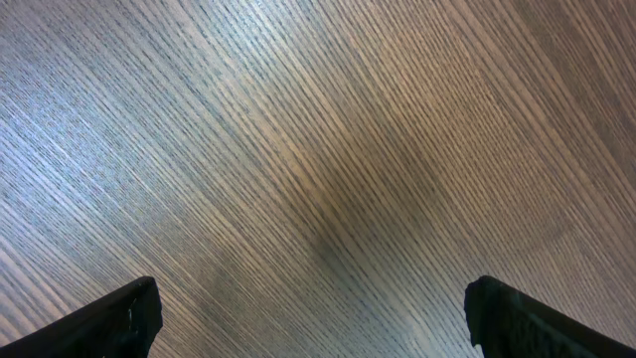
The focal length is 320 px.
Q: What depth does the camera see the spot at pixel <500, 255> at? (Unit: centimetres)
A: About 16.0 centimetres.
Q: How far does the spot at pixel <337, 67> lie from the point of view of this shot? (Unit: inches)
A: That's 5.5 inches.
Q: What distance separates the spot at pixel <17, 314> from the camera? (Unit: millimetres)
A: It's about 156 millimetres away.
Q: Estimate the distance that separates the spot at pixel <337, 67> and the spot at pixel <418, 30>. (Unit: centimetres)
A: It's about 3.8 centimetres.
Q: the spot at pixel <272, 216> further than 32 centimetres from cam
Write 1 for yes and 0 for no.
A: 0
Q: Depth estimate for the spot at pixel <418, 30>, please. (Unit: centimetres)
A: Roughly 13.8 centimetres.
